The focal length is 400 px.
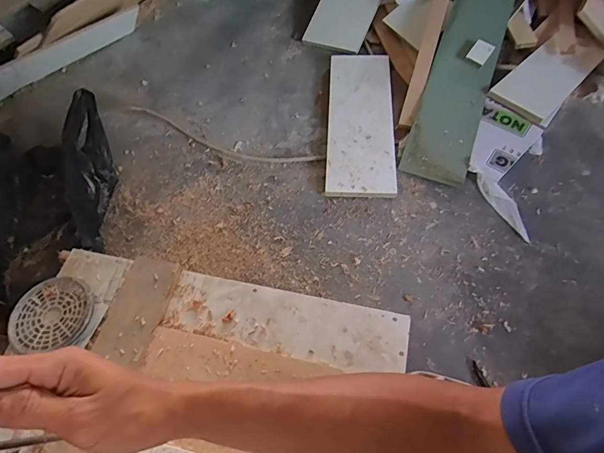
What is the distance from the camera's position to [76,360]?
0.890ft

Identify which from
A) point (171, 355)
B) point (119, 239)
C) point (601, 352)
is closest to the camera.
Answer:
point (171, 355)

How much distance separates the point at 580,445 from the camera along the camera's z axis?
0.248 m

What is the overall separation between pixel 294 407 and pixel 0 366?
0.668ft

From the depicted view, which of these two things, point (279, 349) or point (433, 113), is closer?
point (279, 349)

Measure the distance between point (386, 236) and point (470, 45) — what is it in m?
0.547

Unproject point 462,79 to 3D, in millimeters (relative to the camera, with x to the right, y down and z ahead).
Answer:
(404, -371, 1007)

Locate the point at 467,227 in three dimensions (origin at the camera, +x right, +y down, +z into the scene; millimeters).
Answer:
(368, 2, 891)

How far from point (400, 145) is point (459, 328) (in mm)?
457

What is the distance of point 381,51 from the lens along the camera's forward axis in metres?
1.208

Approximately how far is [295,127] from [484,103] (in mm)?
481

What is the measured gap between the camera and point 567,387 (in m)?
0.277

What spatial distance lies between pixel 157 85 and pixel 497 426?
1.204 meters

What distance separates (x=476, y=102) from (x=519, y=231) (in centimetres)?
34.9

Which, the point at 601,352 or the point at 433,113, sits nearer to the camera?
the point at 601,352

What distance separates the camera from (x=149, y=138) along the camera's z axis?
3.554 feet

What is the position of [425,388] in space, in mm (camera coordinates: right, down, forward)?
(105, 137, 338)

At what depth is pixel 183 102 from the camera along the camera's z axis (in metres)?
1.157

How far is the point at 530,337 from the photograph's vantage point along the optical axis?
0.767 m

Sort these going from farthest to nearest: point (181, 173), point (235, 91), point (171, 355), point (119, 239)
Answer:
1. point (235, 91)
2. point (181, 173)
3. point (119, 239)
4. point (171, 355)

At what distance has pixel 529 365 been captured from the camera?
2.412 feet

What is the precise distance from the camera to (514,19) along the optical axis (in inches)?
41.60

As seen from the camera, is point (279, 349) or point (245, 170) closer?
point (279, 349)
